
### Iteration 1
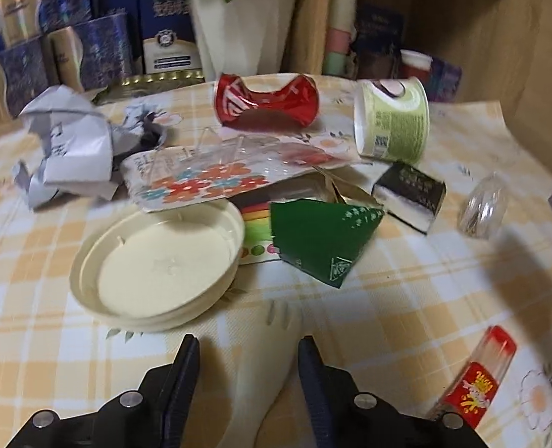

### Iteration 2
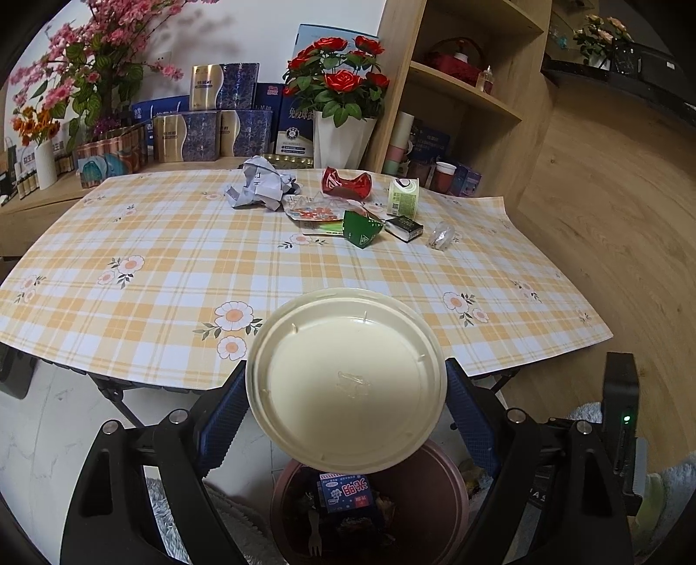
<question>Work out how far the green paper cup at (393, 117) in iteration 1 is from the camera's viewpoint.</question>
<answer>222 millimetres</answer>
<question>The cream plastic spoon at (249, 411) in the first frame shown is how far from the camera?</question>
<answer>102 millimetres</answer>
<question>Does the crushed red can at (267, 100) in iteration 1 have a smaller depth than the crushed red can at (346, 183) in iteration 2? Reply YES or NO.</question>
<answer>YES</answer>
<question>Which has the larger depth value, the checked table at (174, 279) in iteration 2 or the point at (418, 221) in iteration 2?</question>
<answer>the point at (418, 221) in iteration 2</answer>
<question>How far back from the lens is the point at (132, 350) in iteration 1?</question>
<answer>117 millimetres</answer>
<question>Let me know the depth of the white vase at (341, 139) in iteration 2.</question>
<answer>608 millimetres</answer>
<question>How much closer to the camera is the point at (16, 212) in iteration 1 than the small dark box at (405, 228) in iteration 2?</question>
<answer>238 millimetres</answer>
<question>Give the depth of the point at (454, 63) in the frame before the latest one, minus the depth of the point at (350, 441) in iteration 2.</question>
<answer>477 millimetres</answer>
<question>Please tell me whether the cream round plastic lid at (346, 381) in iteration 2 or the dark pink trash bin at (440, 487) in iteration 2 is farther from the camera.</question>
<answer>the dark pink trash bin</answer>
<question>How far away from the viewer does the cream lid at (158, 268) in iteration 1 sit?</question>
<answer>154 millimetres</answer>
